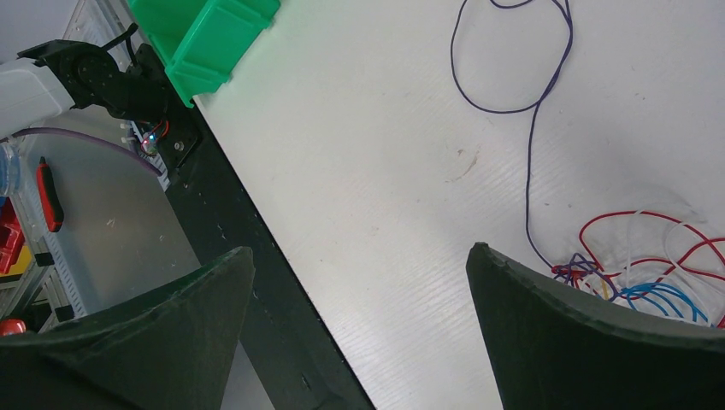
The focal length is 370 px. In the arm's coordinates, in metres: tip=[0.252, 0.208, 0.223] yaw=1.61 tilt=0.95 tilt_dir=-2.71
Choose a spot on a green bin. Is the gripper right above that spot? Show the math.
Green bin: pixel (203, 32)
Spot straight below the gripper: (472, 222)
Error right in the image ≈ -0.267 m
Error up in the image ≈ 0.202 m
Image right, in the arm's axes = (cos(yaw), sin(yaw)) = (cos(1.61), sin(1.61)) = (-0.039, 0.999)
Image up, in the arm's axes = (-sin(yaw), cos(yaw)) = (-0.999, -0.039)
Move = error right × image right + error up × image up = -0.267 × (-0.039, 0.999) + 0.202 × (-0.999, -0.039) = (-0.191, -0.275) m
Goal = tip + move = (0.252, 0.208) + (-0.191, -0.275) = (0.061, -0.067) m
Distance to move = √((-0.191)² + (-0.275)²) = 0.335 m
Lined up (within 0.02 m)? 0.335 ≥ 0.02, so no
